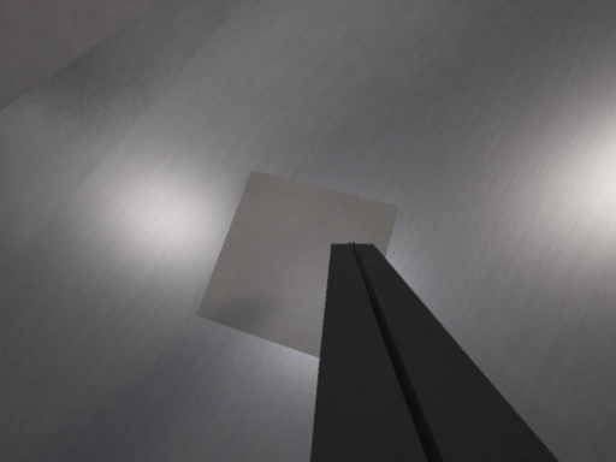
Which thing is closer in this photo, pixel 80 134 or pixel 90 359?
pixel 90 359

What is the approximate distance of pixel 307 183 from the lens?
0.173 m

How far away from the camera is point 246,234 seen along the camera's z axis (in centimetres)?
16.2

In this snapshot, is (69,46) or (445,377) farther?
(69,46)

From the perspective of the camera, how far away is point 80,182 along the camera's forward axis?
18.8 cm

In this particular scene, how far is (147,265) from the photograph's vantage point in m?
0.169

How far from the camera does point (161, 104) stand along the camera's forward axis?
0.650 ft

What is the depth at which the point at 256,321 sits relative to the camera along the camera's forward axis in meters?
0.149

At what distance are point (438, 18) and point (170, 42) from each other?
0.625ft

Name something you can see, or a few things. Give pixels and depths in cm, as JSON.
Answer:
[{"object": "tile", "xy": [288, 258], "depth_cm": 15.6}]

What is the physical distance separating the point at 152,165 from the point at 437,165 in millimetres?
177

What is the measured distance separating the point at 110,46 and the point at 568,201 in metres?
0.320

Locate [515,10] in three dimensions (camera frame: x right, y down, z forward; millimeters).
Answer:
(138, -146, 191)

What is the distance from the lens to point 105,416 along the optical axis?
149 millimetres

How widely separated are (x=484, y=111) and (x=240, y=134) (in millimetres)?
151

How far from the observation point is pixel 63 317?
0.542 ft

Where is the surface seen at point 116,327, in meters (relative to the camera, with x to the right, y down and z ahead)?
(-0.107, 0.054, 0.161)
